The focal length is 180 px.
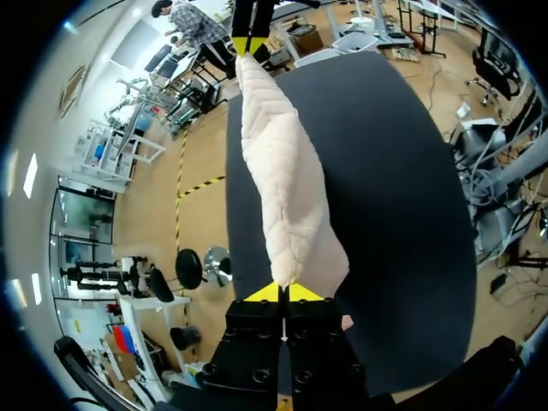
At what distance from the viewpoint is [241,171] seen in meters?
0.55

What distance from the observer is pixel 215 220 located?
1.55 meters

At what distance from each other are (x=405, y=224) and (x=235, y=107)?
0.71m

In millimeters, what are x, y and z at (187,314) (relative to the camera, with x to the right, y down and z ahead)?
(-1007, 1102, 1528)

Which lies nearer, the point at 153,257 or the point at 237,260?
the point at 237,260

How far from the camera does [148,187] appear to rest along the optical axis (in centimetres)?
231.1

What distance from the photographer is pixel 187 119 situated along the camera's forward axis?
1.99m

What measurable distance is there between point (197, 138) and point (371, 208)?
7.094 feet

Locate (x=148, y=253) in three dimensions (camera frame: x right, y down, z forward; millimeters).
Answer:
(-1888, 599, 2035)

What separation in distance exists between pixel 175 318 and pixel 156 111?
12.854ft

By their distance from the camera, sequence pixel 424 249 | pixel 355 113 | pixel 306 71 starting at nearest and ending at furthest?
pixel 424 249, pixel 355 113, pixel 306 71

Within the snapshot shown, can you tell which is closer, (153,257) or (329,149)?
(329,149)

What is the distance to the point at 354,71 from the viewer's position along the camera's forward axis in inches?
17.65

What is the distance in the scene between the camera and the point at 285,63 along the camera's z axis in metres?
1.71

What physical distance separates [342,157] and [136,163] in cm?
411.2

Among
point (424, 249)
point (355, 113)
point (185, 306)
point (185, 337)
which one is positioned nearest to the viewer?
point (424, 249)

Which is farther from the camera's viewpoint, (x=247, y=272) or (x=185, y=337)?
(x=185, y=337)

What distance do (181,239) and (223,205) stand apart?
0.69 m

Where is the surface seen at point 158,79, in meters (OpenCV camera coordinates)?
(-1.843, -2.004, 1.699)

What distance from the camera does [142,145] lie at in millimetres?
2837

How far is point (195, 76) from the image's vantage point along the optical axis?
2.23 m

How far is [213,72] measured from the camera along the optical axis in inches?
85.29

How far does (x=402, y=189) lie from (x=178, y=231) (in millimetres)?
2024
